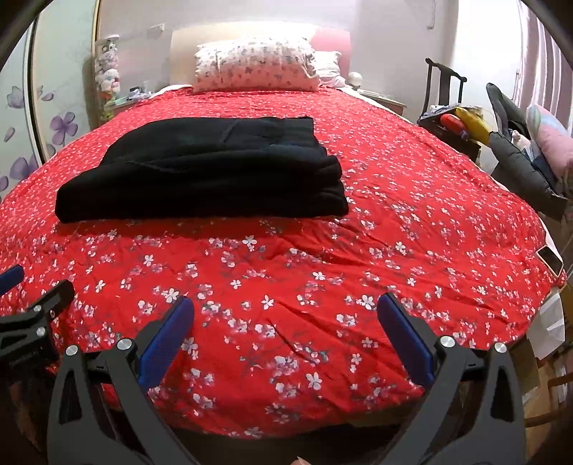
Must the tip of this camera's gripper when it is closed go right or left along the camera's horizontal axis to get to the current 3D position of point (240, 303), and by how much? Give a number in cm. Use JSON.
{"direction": "left", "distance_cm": 3.1}

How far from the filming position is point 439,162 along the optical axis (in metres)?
0.425

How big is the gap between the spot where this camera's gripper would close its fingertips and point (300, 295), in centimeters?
1.9

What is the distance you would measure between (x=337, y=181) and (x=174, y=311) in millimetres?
171

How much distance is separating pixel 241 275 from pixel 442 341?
5.26 inches

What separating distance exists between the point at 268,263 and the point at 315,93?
1.133m

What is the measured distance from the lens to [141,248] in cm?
15.4

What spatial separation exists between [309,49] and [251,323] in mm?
1351

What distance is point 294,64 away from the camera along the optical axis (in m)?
0.920

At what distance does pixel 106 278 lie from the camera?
12.9cm

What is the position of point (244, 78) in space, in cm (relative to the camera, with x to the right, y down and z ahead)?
(-22.3, -82.3, 95.8)

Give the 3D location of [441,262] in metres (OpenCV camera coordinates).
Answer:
(0.150, 0.028, 0.176)

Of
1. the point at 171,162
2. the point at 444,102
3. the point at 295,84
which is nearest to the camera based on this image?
the point at 171,162

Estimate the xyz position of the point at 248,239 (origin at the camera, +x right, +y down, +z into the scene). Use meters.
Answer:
(-0.031, 0.005, 0.176)

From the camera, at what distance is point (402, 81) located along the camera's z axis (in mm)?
1540

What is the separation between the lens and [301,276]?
0.527 feet

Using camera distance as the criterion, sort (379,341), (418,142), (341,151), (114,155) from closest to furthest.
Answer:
(379,341) → (114,155) → (341,151) → (418,142)

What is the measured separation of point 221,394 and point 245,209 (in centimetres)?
14.1

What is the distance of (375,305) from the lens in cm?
13.9

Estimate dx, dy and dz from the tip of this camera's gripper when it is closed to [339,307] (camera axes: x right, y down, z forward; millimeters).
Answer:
(34, 13, 8)

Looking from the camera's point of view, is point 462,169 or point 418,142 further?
point 418,142

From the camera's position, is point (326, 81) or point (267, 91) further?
point (326, 81)

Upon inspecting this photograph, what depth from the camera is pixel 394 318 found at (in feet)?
0.295

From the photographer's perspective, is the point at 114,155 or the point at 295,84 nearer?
the point at 114,155

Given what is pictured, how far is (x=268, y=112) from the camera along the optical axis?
591 millimetres

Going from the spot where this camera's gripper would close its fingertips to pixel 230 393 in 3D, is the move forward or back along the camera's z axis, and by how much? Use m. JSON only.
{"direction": "back", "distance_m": 0.035}

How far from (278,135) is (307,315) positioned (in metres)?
0.221
